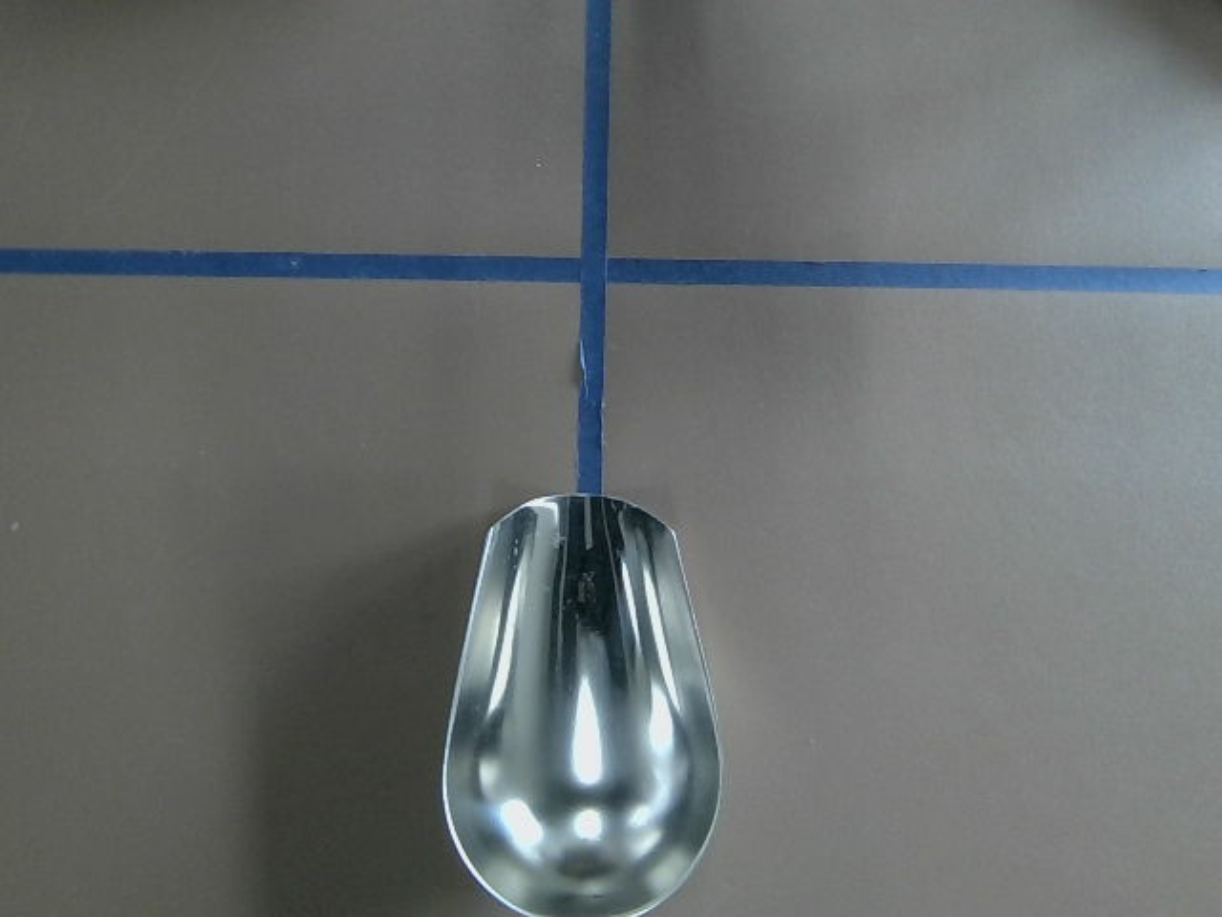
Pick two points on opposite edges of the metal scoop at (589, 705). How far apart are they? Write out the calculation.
Physical size ≈ 9.3 cm
Edges: (453, 705), (713, 705)
Size in pixels = 713 - 453 = 260 px
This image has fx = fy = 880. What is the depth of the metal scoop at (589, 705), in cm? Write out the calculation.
Distance = focal length * physical size / size in pixels = 880 * 9.3 / 260 = 31.5 cm
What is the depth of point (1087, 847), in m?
0.347
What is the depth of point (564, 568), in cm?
33.0
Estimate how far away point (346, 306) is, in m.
0.348
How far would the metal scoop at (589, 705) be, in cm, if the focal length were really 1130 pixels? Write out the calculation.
Distance = focal length * physical size / size in pixels = 1130 * 9.3 / 260 = 40.4 cm
